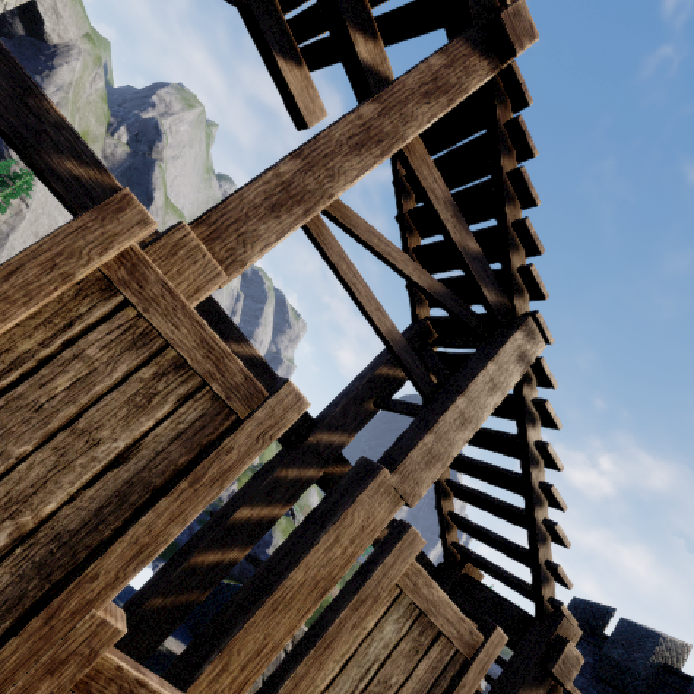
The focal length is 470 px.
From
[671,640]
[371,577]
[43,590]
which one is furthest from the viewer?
[671,640]

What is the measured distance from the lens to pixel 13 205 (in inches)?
2691

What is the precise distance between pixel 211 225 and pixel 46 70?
9258 cm

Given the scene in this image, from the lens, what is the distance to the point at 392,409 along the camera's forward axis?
445 cm

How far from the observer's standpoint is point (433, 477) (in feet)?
11.1

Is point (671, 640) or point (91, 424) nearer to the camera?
point (91, 424)

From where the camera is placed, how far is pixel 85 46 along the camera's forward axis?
80516 millimetres

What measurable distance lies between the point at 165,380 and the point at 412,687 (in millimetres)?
2163

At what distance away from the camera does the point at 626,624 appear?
12768 mm

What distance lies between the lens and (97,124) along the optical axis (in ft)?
274

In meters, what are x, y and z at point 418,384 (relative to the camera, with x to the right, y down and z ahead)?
(0.58, 0.31, 3.62)

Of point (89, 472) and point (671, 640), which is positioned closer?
point (89, 472)

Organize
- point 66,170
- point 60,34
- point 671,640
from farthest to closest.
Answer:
point 60,34
point 671,640
point 66,170

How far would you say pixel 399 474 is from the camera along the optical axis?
326cm

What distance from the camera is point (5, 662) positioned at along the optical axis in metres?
1.62

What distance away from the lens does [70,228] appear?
170 cm

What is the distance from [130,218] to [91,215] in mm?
122

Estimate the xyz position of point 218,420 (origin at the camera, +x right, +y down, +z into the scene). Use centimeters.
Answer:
(-52, 31, 197)

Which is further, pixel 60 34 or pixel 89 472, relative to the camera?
pixel 60 34

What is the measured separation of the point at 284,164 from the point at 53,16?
95.1 metres

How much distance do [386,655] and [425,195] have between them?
300 cm

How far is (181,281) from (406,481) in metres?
1.98

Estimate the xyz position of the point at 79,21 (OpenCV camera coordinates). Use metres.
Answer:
(-41.14, -50.45, 79.39)
